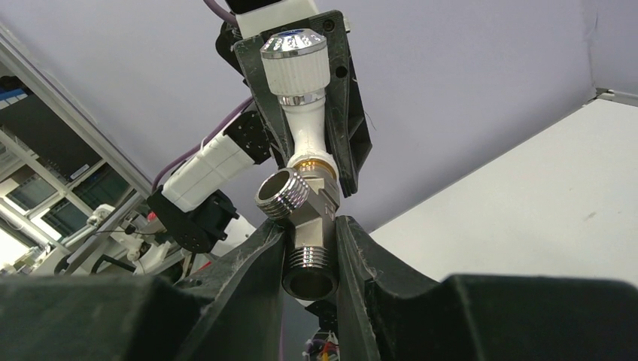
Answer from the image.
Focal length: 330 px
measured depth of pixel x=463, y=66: 73.2 cm
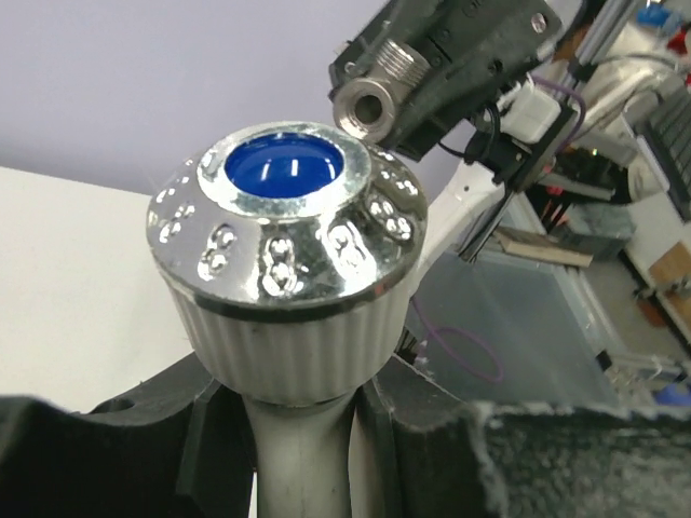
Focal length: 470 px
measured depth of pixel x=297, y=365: 6.4 cm
